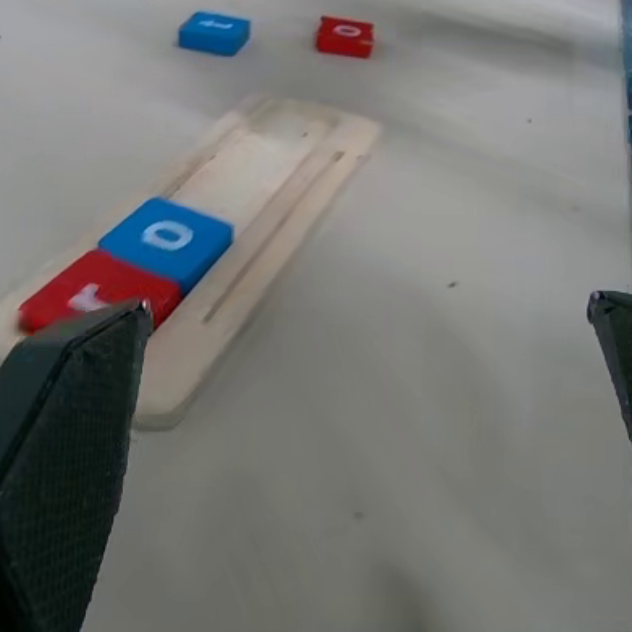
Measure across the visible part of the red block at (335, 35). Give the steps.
Real size ≈ 3.1 cm
Edge pixels: (315, 33), (374, 41)
Size in the image = √((374 − 315)² + (41 − 33)²) = 60 px
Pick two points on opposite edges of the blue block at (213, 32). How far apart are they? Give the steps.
Real size ≈ 3.2 cm
Edge pixels: (181, 26), (246, 40)
Size in the image = √((246 − 181)² + (40 − 26)²) = 66 px
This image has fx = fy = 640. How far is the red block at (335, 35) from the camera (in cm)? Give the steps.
Depth = focal length × real size ÷ size in the image = 640 × 3.1 ÷ 60 = 33.1 cm
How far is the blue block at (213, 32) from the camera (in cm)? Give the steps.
Depth = focal length × real size ÷ size in the image = 640 × 3.2 ÷ 66 = 31.0 cm
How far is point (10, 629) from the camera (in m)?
0.062
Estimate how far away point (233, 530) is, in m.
0.133
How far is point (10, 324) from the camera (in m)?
0.170
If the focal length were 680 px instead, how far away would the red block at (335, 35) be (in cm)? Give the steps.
Depth = focal length × real size ÷ size in the image = 680 × 3.1 ÷ 60 = 35.1 cm
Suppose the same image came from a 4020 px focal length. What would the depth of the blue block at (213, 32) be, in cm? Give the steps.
Depth = focal length × real size ÷ size in the image = 4020 × 3.2 ÷ 66 = 194.9 cm
